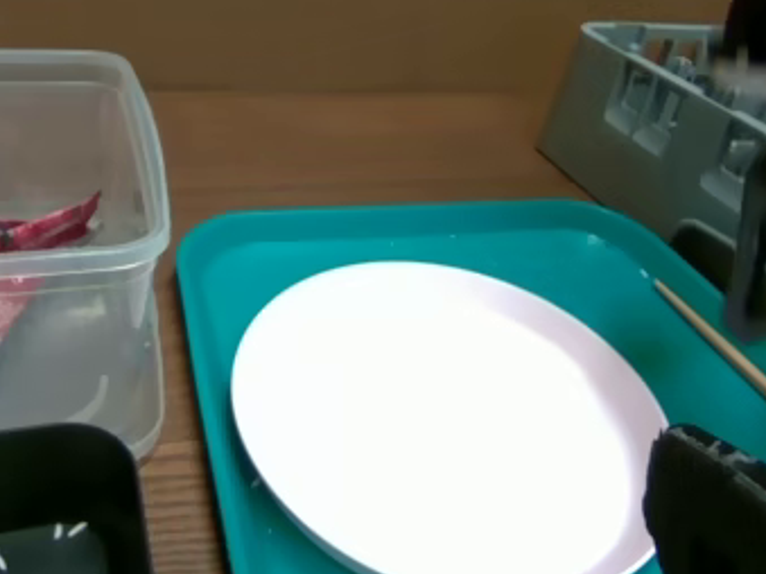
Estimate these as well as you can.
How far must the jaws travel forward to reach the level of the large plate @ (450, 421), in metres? 0.173 metres
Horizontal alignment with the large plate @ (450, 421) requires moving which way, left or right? right
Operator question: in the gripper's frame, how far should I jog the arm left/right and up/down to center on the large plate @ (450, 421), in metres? 0.066 metres right, 0.157 metres down
